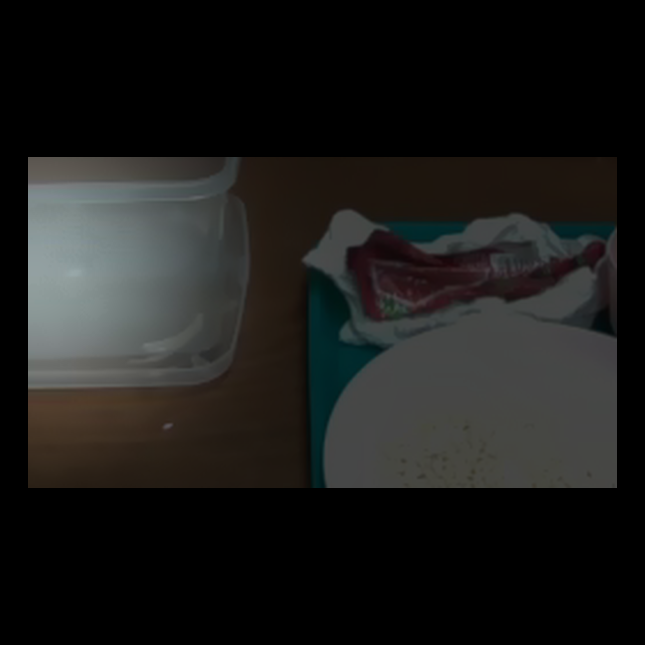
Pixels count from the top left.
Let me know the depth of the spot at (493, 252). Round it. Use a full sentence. The distance from the camera to the spot at (493, 252) is 0.41 metres.
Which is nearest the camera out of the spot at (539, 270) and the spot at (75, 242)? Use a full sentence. In the depth comparison of the spot at (539, 270) and the spot at (75, 242), the closer one is the spot at (75, 242).
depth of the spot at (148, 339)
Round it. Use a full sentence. The distance from the camera to the spot at (148, 339) comes out to 0.38 metres.
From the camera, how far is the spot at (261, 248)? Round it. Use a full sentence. The camera sees the spot at (261, 248) at a depth of 0.47 metres.
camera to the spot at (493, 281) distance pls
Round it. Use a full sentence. The spot at (493, 281) sits 0.39 metres from the camera.
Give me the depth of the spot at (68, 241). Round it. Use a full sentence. The distance between the lens and the spot at (68, 241) is 0.34 metres.
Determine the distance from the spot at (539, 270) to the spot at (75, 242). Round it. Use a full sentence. A string stretched from the spot at (539, 270) to the spot at (75, 242) would measure 0.23 metres.
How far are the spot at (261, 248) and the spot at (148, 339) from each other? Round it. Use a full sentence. The Euclidean distance from the spot at (261, 248) to the spot at (148, 339) measures 0.12 metres.
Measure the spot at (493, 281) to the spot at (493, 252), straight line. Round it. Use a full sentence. A string stretched from the spot at (493, 281) to the spot at (493, 252) would measure 0.03 metres.
